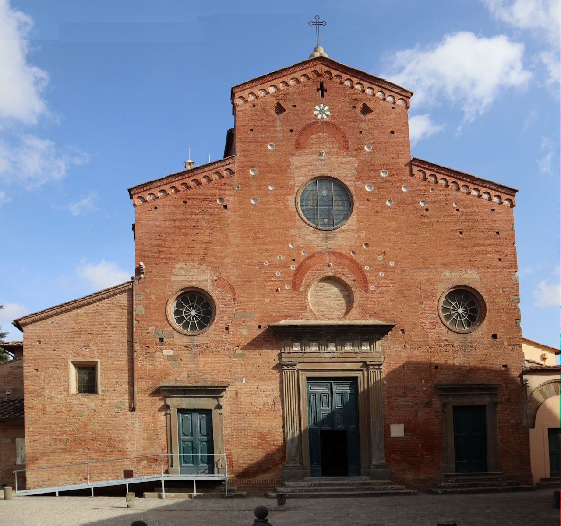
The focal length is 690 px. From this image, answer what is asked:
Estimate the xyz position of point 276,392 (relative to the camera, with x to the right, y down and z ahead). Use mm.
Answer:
(-122, 3601, 19266)

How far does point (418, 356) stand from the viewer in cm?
1988

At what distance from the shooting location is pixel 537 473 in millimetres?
19625

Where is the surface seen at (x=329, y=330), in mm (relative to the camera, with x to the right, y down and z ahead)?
(1390, 1900, 19438)

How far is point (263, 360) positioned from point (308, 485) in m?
3.56

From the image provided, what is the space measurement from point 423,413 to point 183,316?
24.1ft

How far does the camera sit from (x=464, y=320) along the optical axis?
806 inches

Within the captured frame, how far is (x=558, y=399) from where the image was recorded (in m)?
19.9

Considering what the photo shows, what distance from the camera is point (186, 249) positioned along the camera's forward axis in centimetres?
1986

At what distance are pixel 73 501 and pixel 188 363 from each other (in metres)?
4.55

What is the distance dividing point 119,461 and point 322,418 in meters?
5.62

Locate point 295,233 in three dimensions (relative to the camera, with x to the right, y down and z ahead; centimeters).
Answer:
(45, -85, 2025)

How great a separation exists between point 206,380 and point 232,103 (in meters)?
8.40

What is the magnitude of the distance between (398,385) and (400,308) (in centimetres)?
219

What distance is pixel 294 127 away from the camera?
21016 mm

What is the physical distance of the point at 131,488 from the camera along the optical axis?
18.8 meters

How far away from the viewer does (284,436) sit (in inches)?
750

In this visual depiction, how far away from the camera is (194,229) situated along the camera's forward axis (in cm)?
2002
